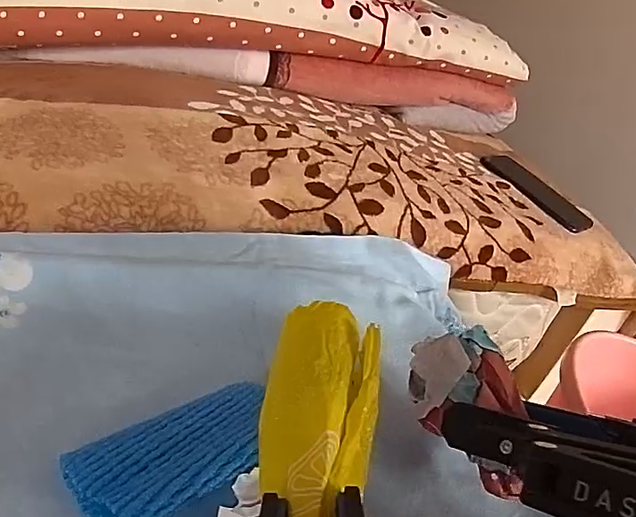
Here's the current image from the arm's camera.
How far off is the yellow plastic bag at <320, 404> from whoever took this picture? About 13.3 centimetres
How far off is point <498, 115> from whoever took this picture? About 76.3 centimetres
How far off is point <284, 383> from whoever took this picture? About 14.2 centimetres
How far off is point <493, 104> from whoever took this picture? About 73.3 centimetres
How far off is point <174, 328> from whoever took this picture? About 26.8 centimetres
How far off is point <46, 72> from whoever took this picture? About 46.4 centimetres
